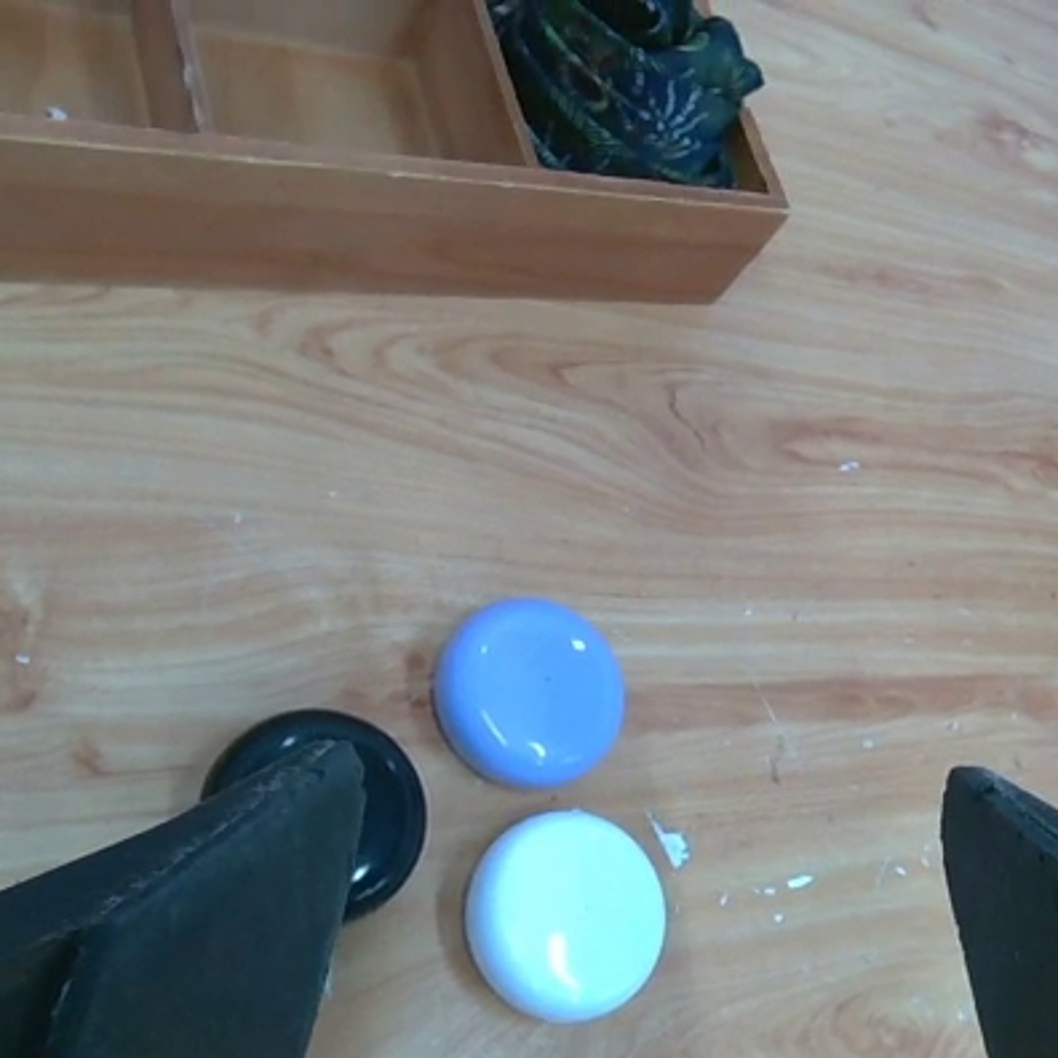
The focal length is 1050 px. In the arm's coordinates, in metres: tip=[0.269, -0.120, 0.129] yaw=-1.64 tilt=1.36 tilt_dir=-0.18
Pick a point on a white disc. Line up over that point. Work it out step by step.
White disc: pixel (565, 915)
Where the gripper would land: (418, 926)
Offset right in the image ≈ 0.029 m
Offset up in the image ≈ 0.003 m
Image right, in the arm's axes = (cos(yaw), sin(yaw)) = (cos(-1.64), sin(-1.64)) = (-0.069, -0.998)
Image up, in the arm's axes = (-sin(yaw), cos(yaw)) = (0.998, -0.069)
Move = offset right × image right + offset up × image up = 0.029 × (-0.069, -0.998) + 0.003 × (0.998, -0.069) = (0.001, -0.029) m
Target = tip + move = (0.269, -0.120) + (0.001, -0.029) = (0.270, -0.149) m
Length of the move = √(0.001² + (-0.029)²) = 0.029 m
Lined up to begin with (within 0.02 m)? 0.029 ≥ 0.02, so no
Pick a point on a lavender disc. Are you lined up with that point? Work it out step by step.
Lavender disc: pixel (530, 690)
Where the gripper would land: (418, 926)
Offset right in the image ≈ 0.016 m
Offset up in the image ≈ 0.056 m
Image right, in the arm's axes = (cos(yaw), sin(yaw)) = (cos(-1.64), sin(-1.64)) = (-0.069, -0.998)
Image up, in the arm's axes = (-sin(yaw), cos(yaw)) = (0.998, -0.069)
Move = offset right × image right + offset up × image up = 0.016 × (-0.069, -0.998) + 0.056 × (0.998, -0.069) = (0.055, -0.020) m
Target = tip + move = (0.269, -0.120) + (0.055, -0.020) = (0.324, -0.140) m
Length of the move = √(0.055² + (-0.020)²) = 0.059 m
Lined up (within 0.02 m)? 0.059 ≥ 0.02, so no
